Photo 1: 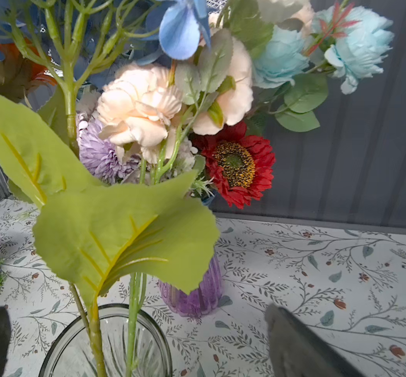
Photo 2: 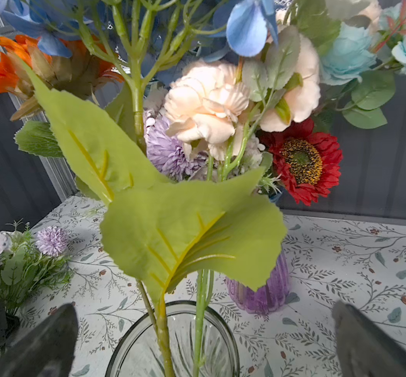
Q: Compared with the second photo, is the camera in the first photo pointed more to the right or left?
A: Right
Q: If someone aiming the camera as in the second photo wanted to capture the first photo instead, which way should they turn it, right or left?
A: Right
